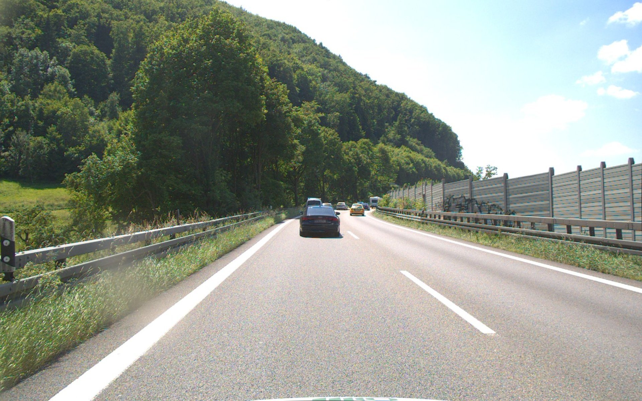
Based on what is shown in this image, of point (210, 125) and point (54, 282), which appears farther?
point (210, 125)

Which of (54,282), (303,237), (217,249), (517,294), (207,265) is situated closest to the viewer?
(54,282)

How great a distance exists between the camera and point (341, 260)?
14.5 metres

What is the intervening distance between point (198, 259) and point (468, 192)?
1054 inches

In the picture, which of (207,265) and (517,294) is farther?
(207,265)

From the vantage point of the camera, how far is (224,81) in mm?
42606

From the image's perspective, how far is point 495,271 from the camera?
1245cm

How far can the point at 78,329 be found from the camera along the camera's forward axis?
226 inches

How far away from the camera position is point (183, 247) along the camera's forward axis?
41.3 ft

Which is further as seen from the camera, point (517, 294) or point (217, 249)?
point (217, 249)

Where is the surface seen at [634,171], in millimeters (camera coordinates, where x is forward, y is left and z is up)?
(20666, -11786, 930)

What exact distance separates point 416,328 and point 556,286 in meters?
4.89

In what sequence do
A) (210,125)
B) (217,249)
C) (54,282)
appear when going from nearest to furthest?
(54,282)
(217,249)
(210,125)

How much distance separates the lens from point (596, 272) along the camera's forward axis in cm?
1256

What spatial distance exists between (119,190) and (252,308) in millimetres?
34685

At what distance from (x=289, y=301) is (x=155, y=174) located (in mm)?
35132

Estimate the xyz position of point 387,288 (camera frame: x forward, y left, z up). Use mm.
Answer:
(9810, -1107, -1574)

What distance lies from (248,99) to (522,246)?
3115 centimetres

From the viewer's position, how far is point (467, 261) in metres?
14.6

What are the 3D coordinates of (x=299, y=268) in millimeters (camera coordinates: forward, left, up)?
(12619, 636, -1584)

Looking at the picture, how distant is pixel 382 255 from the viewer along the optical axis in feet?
53.5

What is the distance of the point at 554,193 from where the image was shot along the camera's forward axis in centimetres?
2741

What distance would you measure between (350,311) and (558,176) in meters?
22.4
